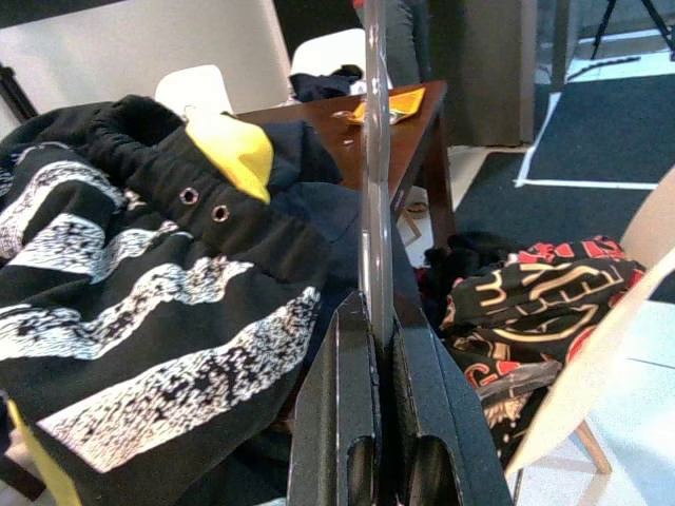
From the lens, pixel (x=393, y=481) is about 72 millimetres away.
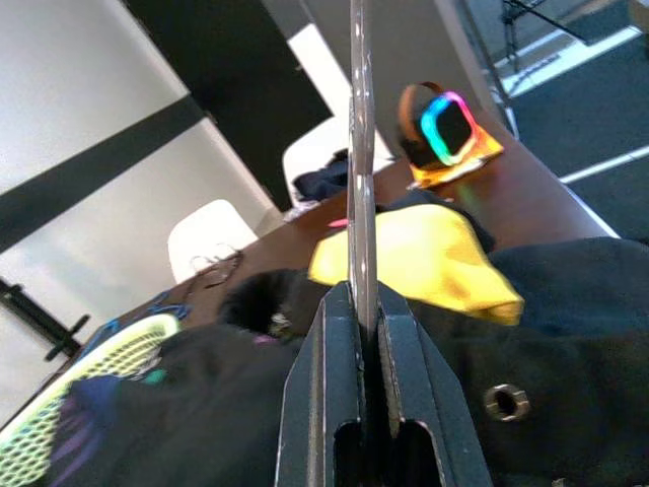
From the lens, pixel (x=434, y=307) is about 193 millimetres away.
